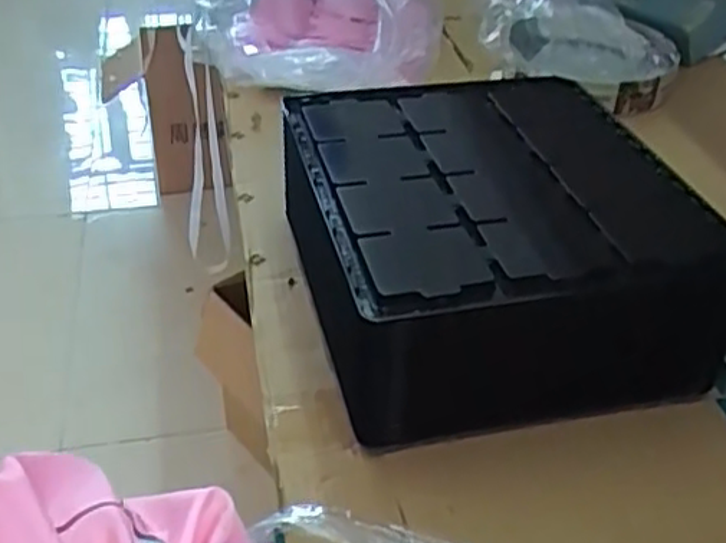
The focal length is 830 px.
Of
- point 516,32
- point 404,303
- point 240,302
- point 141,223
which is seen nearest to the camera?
point 404,303

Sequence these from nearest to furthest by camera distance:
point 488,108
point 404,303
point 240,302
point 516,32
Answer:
point 404,303, point 488,108, point 516,32, point 240,302

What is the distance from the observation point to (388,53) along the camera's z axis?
4.214 ft

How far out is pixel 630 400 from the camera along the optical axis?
73.9 cm

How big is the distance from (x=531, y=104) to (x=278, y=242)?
345 millimetres

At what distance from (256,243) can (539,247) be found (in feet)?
1.45

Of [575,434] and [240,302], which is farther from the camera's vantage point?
[240,302]

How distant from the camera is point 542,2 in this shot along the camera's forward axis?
3.810 feet

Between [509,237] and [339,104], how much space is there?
301 mm

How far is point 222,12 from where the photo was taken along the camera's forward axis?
4.942 feet

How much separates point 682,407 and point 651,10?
89.7 centimetres

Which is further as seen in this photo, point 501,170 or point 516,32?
point 516,32

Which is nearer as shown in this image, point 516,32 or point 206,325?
point 516,32

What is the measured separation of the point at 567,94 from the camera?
950mm

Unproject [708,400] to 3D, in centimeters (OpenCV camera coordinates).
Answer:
(32.0, 11.9, 77.4)

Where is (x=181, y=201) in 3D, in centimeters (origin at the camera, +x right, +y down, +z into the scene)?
(-49.4, -19.0, 225.2)

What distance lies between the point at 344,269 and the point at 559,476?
0.26 meters

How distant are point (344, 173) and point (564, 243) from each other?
8.50 inches

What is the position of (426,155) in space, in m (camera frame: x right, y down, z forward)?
(0.062, -0.114, 0.811)

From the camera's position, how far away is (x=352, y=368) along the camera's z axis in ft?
2.07

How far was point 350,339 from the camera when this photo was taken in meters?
0.61

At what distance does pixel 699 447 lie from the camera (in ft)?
2.33

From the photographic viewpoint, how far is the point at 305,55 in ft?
3.97
